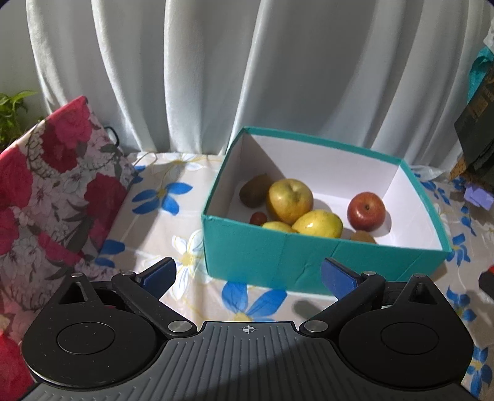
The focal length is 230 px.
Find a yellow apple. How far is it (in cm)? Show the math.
Position in the image: (289, 199)
Endpoints: (270, 213), (306, 185)
Size in the image = sqrt((306 - 270)**2 + (213 - 185)**2) = 46 px
Real size ~ 6.7 cm
Depth = focal length * real size / size in the image = 230 * 6.7 / 46 = 33.5 cm
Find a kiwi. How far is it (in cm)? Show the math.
Position in the image: (254, 190)
Endpoints: (243, 203), (270, 177)
Size in the image = sqrt((270 - 243)**2 + (203 - 177)**2) = 37 px
Real size ~ 6.2 cm
Depth = focal length * real size / size in the image = 230 * 6.2 / 37 = 38.5 cm
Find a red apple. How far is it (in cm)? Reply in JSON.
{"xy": [366, 212], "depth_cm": 31.8}
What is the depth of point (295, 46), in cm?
33.3
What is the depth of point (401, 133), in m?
0.456
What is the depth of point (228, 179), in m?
0.313
